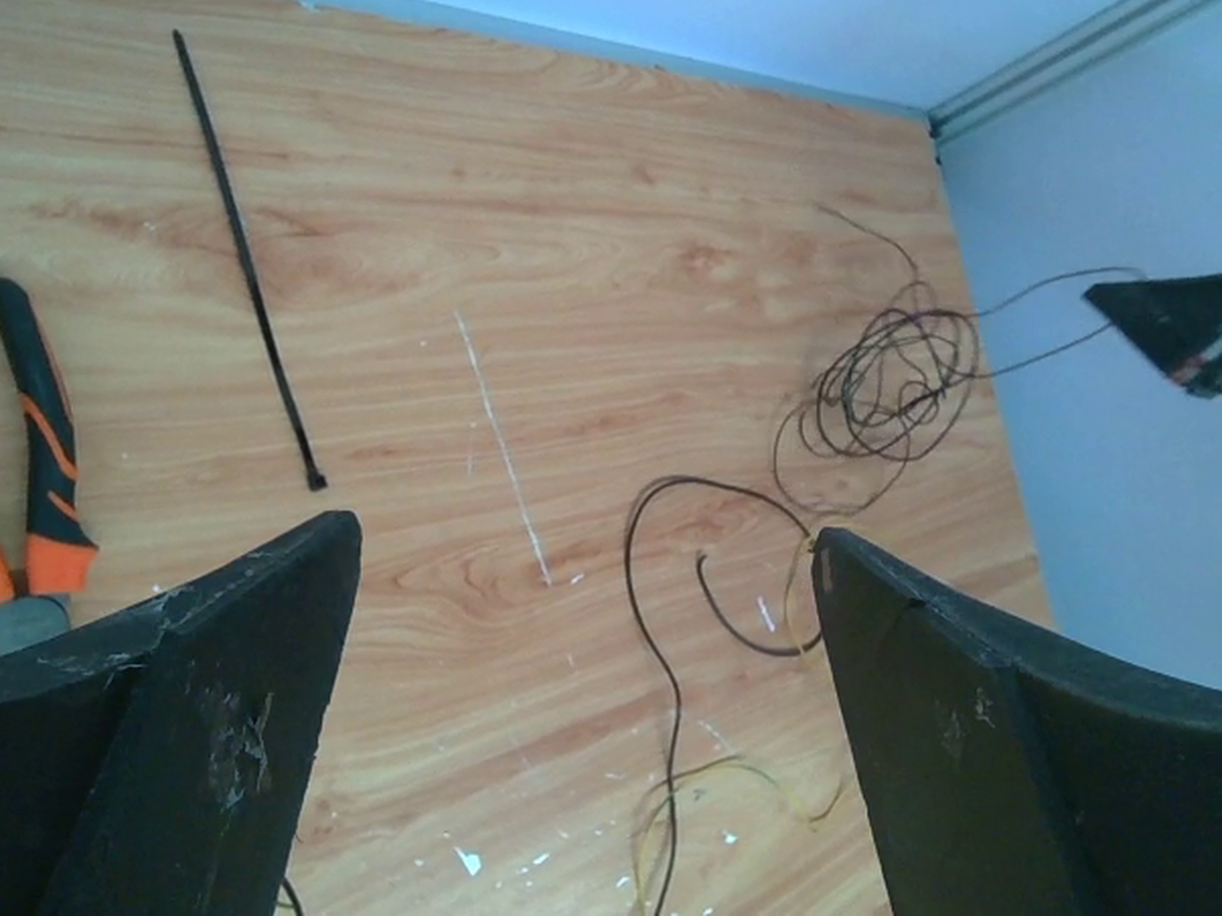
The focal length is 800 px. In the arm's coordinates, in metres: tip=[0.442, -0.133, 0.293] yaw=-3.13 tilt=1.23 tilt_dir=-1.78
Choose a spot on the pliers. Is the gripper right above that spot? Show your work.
Pliers: pixel (21, 606)
Spot straight below the gripper: (286, 614)
Error right in the picture ≈ -0.105 m
Error up in the picture ≈ -0.005 m
Picture right, in the arm's axes = (cos(yaw), sin(yaw)) = (cos(-3.13), sin(-3.13)) = (-1.000, -0.012)
Picture up, in the arm's axes = (-sin(yaw), cos(yaw)) = (0.012, -1.000)
Move = error right × picture right + error up × picture up = -0.105 × (-1.000, -0.012) + (-0.005) × (0.012, -1.000) = (0.105, 0.006) m
Goal = tip + move = (0.442, -0.133) + (0.105, 0.006) = (0.547, -0.127) m
Length of the move = √(0.105² + 0.006²) = 0.105 m
Lined up (within 0.02 m)? 0.105 ≥ 0.02, so no
